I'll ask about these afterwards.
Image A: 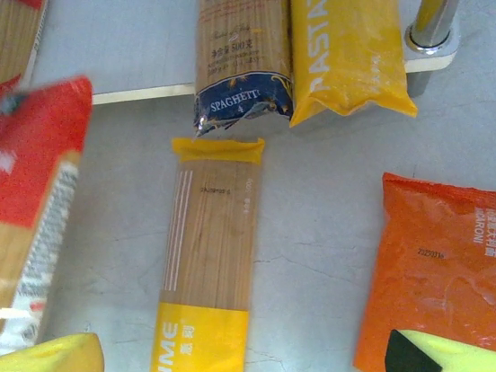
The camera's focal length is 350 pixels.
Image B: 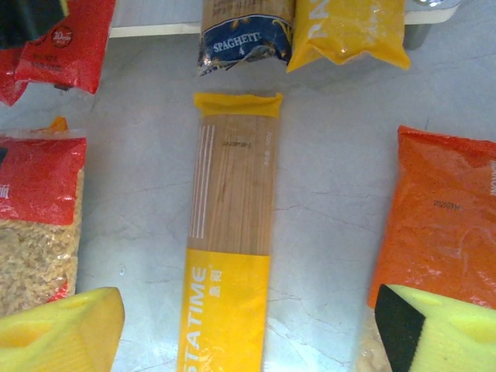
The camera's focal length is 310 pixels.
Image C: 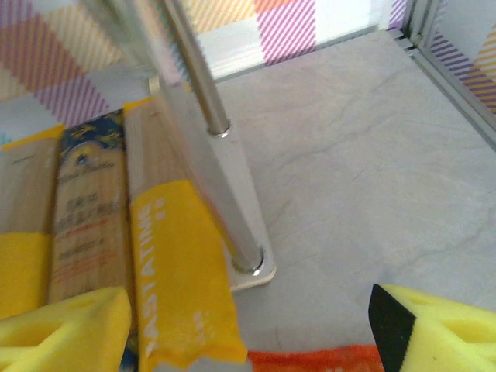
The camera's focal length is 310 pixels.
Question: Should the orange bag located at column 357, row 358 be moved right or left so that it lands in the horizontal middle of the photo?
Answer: left

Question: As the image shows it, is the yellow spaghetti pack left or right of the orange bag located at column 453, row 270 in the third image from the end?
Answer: left

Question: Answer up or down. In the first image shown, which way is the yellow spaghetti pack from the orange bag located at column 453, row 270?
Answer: down

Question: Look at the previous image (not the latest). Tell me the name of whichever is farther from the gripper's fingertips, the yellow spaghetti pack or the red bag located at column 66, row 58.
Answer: the red bag

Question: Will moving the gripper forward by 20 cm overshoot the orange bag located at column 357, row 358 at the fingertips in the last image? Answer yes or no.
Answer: yes

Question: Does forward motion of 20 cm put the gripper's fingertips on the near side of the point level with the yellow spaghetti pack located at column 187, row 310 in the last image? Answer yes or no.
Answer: no

